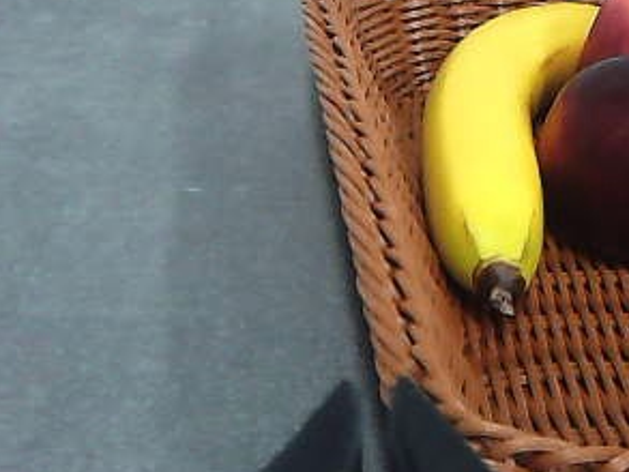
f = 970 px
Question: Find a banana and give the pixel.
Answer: column 488, row 142

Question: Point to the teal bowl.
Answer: I can't find the teal bowl in this picture.

